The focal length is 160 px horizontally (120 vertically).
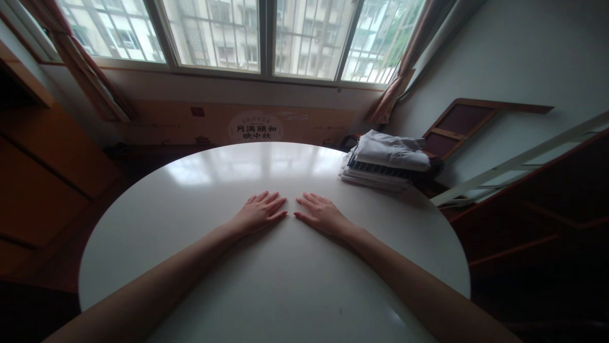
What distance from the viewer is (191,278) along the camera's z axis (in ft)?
0.70

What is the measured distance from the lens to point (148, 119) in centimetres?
115.7

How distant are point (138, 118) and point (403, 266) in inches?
71.26

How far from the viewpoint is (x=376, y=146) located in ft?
1.54

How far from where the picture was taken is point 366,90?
1.61 m

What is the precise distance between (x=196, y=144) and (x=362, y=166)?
163.9 centimetres

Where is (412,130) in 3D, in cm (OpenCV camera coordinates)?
(100.6, -50.3, 162.8)

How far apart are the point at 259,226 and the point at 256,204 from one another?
2.46 inches

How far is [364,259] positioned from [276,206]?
0.20 m

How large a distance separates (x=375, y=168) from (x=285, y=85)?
1365 mm

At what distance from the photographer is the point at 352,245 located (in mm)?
301

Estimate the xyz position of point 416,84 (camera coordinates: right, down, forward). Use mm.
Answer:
(1025, -1064, 1607)

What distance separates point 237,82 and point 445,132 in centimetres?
178.4

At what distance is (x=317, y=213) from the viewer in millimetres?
341

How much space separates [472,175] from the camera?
4.438 feet

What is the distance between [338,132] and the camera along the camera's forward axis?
1.87 metres

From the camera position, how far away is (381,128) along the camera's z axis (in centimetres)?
194.1

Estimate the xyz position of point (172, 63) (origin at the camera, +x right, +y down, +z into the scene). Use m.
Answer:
(-0.903, -0.980, 1.036)
